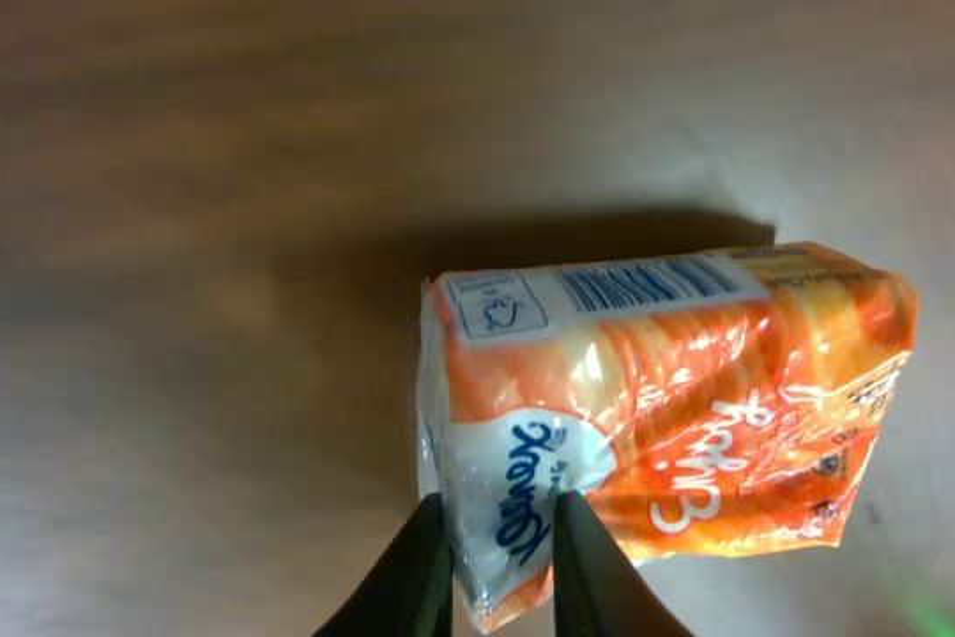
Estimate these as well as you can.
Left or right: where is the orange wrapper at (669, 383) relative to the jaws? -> right
